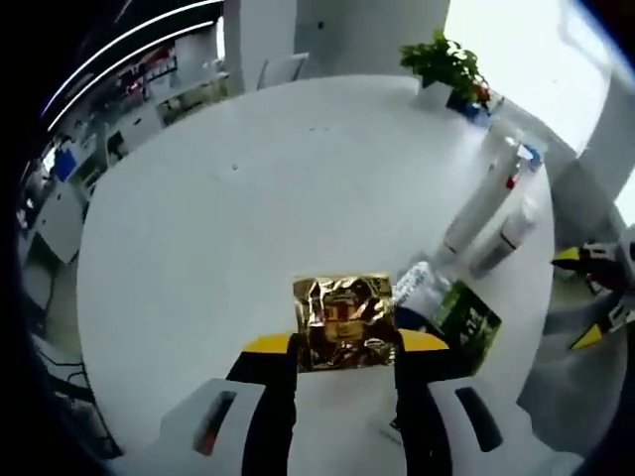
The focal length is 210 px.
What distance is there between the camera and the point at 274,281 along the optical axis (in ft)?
0.754

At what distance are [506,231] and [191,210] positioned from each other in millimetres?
441

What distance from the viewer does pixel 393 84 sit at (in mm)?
888

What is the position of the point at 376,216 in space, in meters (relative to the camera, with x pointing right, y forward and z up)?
(0.056, 0.294, 0.039)

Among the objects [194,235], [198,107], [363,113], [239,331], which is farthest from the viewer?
[198,107]

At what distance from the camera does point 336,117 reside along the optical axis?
49.7cm

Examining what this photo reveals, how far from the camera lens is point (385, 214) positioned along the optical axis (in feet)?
0.975

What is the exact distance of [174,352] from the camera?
164 millimetres

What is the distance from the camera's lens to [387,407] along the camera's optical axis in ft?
0.517

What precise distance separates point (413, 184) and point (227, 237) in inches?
12.22

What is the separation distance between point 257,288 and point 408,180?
298 millimetres

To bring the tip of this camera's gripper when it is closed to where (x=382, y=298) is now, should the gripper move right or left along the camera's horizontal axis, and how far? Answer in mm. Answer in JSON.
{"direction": "right", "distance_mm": 31}

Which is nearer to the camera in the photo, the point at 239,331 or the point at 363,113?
the point at 239,331

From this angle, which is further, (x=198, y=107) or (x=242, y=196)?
(x=198, y=107)

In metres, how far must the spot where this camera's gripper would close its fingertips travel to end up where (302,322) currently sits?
0.020

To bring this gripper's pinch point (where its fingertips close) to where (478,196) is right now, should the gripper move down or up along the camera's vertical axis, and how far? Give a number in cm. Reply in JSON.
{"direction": "up", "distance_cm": 9.6}

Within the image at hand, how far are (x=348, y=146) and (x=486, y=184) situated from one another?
309 mm

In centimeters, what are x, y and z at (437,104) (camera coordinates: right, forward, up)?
(43.4, 69.1, 60.7)

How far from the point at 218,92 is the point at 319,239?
13.201 ft

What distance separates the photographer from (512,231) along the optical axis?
17.0 centimetres

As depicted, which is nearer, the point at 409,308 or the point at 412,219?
the point at 409,308

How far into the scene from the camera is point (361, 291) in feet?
0.426

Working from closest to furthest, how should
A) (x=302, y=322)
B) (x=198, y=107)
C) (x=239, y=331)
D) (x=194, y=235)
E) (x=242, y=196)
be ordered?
1. (x=302, y=322)
2. (x=239, y=331)
3. (x=194, y=235)
4. (x=242, y=196)
5. (x=198, y=107)

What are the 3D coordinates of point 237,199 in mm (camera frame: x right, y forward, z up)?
(-157, 299, 70)

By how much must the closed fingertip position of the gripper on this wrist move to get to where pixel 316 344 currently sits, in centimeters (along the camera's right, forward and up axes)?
(-1.1, -0.5, -1.1)

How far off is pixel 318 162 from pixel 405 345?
34.4cm

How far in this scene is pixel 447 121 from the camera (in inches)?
23.88
